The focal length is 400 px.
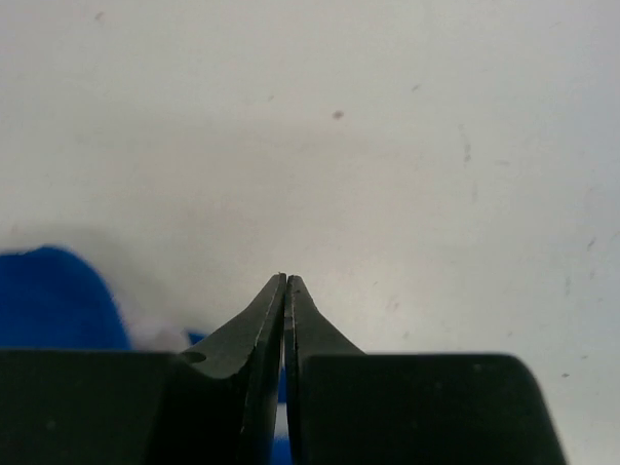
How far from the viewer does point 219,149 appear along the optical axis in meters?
0.316

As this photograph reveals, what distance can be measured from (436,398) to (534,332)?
0.334m

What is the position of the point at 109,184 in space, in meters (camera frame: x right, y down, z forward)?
(-0.151, -0.036, 0.298)

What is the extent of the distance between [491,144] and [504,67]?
0.082m

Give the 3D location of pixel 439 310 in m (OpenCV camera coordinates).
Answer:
(0.099, 0.060, 0.307)

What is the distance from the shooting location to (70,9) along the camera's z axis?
0.329m

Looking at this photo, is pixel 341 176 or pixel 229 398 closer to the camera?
pixel 229 398

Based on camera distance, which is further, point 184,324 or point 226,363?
point 184,324

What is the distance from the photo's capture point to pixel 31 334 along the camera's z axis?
0.236 meters

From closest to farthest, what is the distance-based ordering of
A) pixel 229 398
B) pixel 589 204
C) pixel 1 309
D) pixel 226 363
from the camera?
pixel 229 398, pixel 226 363, pixel 1 309, pixel 589 204

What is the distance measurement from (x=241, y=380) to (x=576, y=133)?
1.366 feet

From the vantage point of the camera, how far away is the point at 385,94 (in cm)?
34.8

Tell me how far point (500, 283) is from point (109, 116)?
335 mm

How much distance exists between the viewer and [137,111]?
31.5 cm

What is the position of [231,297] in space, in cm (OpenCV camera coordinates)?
(-5.7, 4.7, 29.0)

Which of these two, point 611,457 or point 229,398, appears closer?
point 229,398

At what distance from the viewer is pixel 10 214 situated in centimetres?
28.4

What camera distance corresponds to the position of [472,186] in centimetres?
33.7

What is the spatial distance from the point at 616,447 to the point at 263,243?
12.05 inches

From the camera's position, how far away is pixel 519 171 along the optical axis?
34.7 centimetres

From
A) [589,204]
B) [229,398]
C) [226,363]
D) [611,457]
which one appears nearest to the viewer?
[229,398]

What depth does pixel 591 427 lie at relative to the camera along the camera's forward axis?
30.1 centimetres

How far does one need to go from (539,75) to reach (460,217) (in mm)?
168
